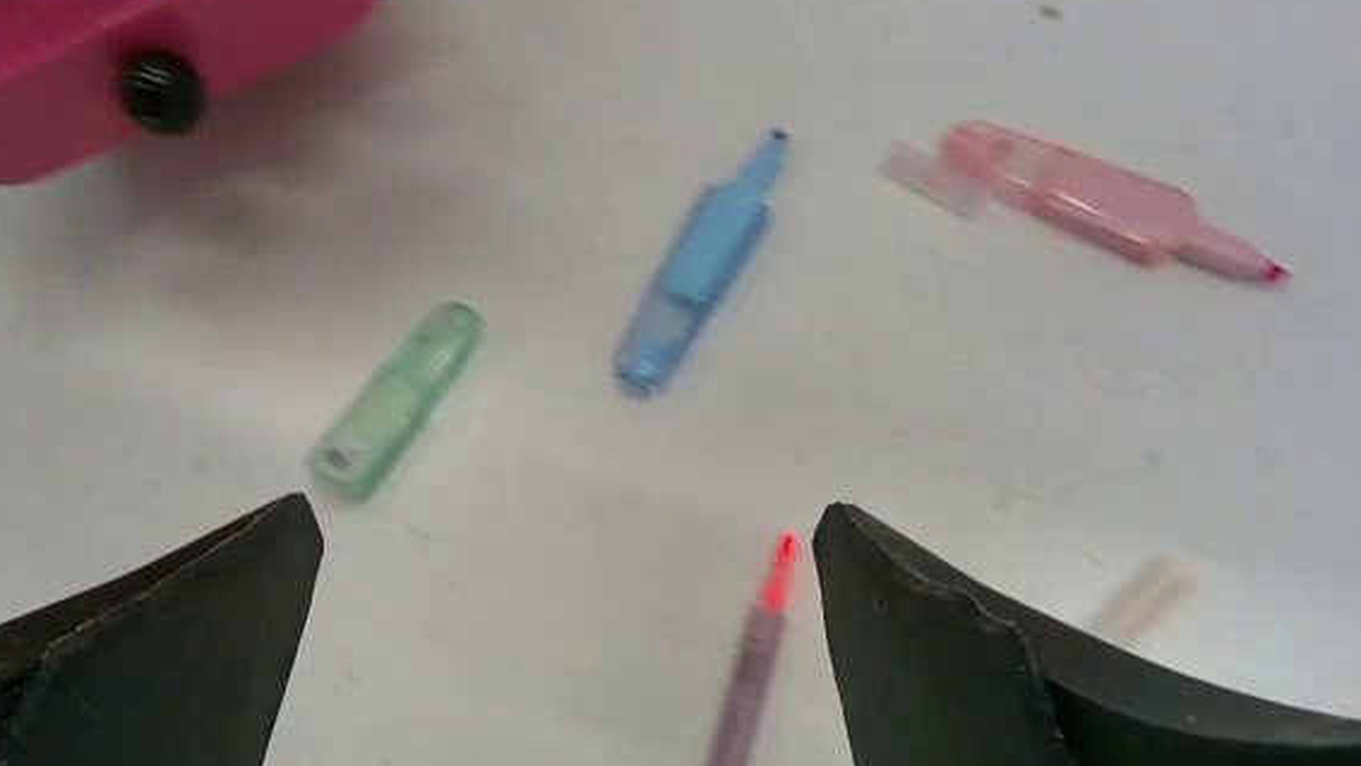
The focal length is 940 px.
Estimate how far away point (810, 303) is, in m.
0.336
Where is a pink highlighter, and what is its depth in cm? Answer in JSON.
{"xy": [1138, 217], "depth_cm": 30.9}
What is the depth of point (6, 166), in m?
0.353
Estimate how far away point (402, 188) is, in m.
0.400
